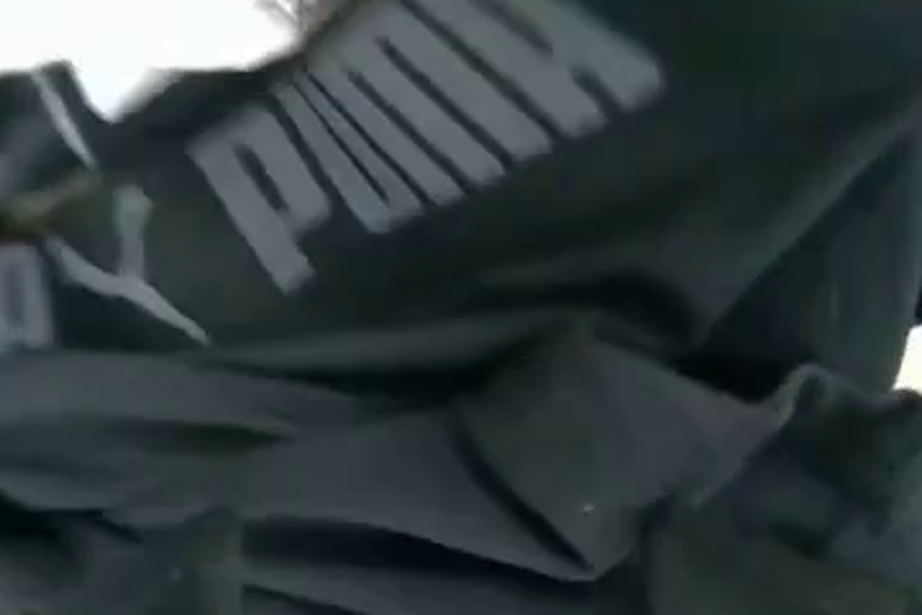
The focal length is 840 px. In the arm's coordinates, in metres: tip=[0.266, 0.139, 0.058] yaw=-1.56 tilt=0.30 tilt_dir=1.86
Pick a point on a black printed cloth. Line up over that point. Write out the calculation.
Black printed cloth: pixel (416, 436)
Going straight down, the gripper lands at: (470, 543)
Error right in the picture ≈ -0.010 m
Error up in the picture ≈ 0.011 m
Picture right, in the arm's axes = (cos(yaw), sin(yaw)) = (cos(-1.56), sin(-1.56)) = (0.011, -1.000)
Picture up, in the arm's axes = (-sin(yaw), cos(yaw)) = (1.000, 0.011)
Move = error right × picture right + error up × picture up = -0.010 × (0.011, -1.000) + 0.011 × (1.000, 0.011) = (0.011, 0.010) m
Target = tip + move = (0.266, 0.139) + (0.011, 0.010) = (0.277, 0.149) m
Distance to move = √(0.011² + 0.010²) = 0.015 m
Lined up before moving (within 0.02 m)? 0.015 < 0.02, so yes
